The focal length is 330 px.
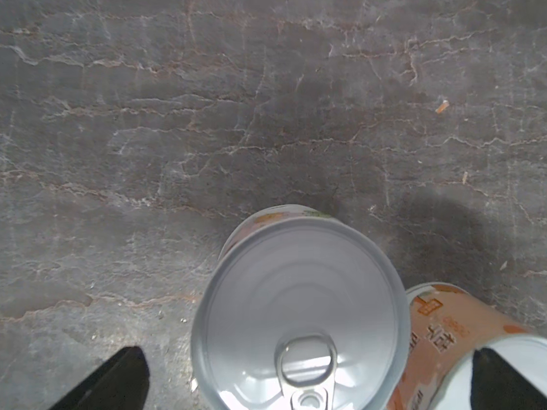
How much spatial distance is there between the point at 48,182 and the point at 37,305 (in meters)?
0.055

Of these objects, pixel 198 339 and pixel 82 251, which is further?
pixel 82 251

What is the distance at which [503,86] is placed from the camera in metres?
0.172

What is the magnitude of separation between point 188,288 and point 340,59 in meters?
0.136

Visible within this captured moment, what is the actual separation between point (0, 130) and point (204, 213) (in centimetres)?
9.9

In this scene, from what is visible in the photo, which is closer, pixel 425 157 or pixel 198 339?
pixel 198 339

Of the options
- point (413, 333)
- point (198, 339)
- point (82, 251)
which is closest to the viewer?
point (198, 339)

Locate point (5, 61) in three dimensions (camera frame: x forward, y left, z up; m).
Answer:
(0.161, 0.123, 0.063)

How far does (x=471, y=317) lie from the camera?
0.455ft

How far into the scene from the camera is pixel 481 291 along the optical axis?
0.182 meters

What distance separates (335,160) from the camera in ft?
0.563

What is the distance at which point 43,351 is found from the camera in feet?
0.567

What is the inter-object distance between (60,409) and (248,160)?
116 millimetres

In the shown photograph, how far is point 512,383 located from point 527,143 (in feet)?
0.505

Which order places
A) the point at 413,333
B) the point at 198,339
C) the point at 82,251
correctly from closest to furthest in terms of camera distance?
the point at 198,339 < the point at 413,333 < the point at 82,251

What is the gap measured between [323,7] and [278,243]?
0.406ft

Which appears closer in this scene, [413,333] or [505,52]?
[413,333]

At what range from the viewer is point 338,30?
0.166 meters

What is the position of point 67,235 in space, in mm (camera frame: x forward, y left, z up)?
(169, 97, -13)

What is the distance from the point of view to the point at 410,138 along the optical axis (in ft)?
0.565

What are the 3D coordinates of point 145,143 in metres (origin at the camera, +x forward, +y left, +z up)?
(0.167, 0.062, 0.029)

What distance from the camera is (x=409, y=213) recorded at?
0.577 feet

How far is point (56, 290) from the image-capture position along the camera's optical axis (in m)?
0.171
